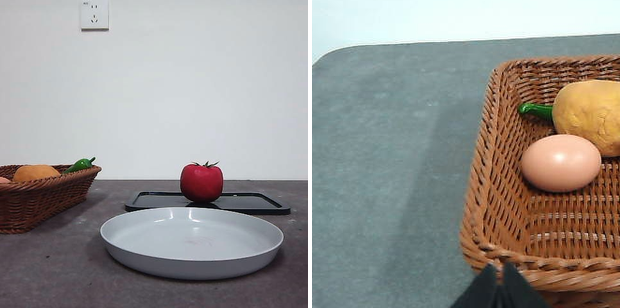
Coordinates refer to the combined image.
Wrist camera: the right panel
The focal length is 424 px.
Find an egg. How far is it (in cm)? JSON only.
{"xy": [561, 162], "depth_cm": 30.3}
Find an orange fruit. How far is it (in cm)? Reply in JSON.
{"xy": [611, 115], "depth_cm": 32.6}
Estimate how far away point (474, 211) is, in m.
0.232
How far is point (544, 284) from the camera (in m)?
0.191
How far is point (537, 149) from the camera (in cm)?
31.0
